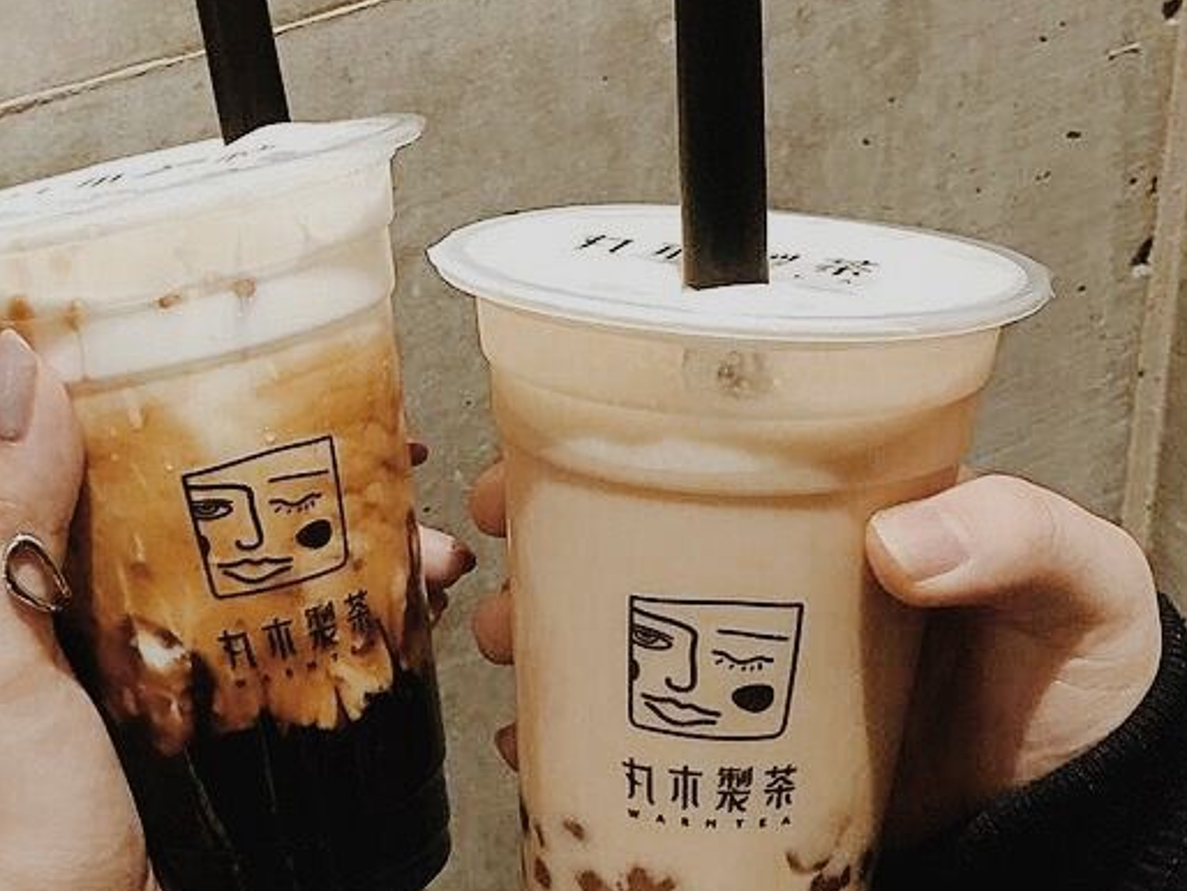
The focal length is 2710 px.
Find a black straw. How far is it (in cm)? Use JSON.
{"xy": [719, 70], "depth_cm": 40.3}
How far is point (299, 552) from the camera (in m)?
0.441
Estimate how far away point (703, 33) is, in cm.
40.1
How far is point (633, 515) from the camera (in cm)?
41.7
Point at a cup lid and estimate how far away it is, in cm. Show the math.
Pixel: (781, 308)
Edge pixels: (430, 257), (1049, 294)
Apparent size = √((1049 − 430)² + (294 − 257)²) = 620 px
Real size ≈ 9.5 cm
Depth = focal length × real size ÷ apparent size = 2710 × 9.5 ÷ 620 = 41.5 cm
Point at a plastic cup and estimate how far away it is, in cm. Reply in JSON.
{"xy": [717, 601], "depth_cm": 41.8}
